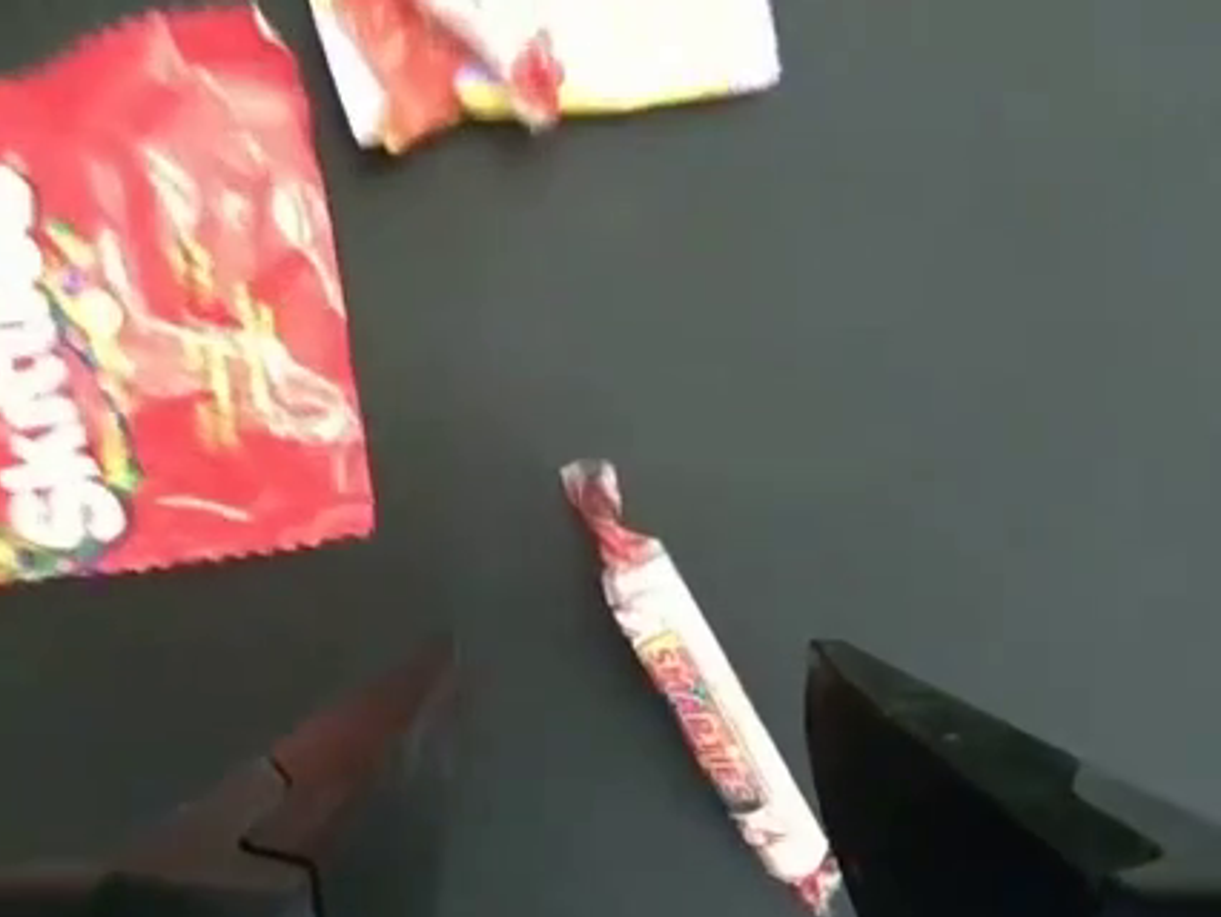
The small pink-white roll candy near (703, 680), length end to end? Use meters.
About 0.095 m.
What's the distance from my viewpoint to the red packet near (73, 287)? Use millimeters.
About 143 mm.
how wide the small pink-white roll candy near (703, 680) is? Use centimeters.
About 1.2 cm.
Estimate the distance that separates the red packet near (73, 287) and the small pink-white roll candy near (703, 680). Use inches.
About 4.6 in.
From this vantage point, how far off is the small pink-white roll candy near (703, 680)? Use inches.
About 5.9 in.
